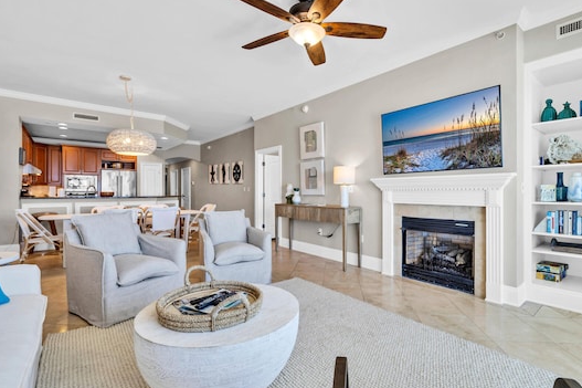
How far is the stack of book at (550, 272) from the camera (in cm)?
296.7
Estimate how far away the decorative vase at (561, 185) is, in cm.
292.2
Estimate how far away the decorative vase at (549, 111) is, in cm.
291.2
